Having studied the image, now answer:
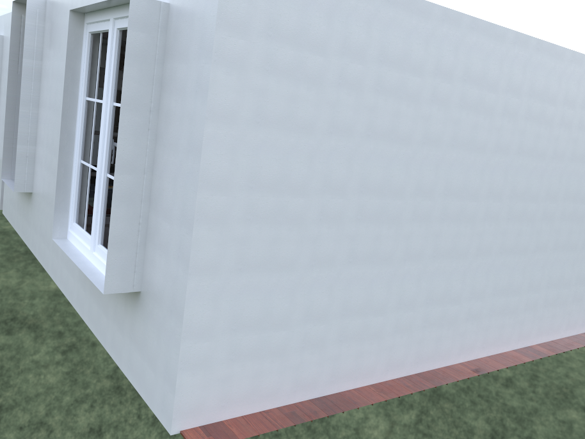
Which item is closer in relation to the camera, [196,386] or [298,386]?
[196,386]

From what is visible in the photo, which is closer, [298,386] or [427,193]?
[298,386]

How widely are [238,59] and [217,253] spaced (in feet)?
3.87

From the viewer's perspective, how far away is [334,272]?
4.12m

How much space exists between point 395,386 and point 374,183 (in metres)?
1.70

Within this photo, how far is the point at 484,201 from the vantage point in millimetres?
4964

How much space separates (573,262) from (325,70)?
3995 mm

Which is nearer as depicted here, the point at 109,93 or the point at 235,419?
the point at 235,419

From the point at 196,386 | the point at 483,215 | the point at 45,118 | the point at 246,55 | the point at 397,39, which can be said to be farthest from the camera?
the point at 45,118

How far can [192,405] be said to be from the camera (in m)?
3.67

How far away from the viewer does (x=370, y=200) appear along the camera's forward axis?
4165mm

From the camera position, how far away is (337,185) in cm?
395

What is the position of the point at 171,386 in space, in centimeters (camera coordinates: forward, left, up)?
(362, 75, -104)

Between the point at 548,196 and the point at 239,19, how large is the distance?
12.4ft

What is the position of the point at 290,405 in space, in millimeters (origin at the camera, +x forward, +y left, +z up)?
(4144, 15, -1330)

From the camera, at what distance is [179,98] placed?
3552 mm

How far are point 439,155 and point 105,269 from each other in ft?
8.94

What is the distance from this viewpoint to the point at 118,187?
3.78m

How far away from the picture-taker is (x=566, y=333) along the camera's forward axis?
20.8 ft

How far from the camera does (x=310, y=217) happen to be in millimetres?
3877

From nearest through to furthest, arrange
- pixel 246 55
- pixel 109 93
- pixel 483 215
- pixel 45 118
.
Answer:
1. pixel 246 55
2. pixel 109 93
3. pixel 483 215
4. pixel 45 118

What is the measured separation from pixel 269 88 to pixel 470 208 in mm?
2308

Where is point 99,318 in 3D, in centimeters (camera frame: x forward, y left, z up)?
(481, 161, -82)
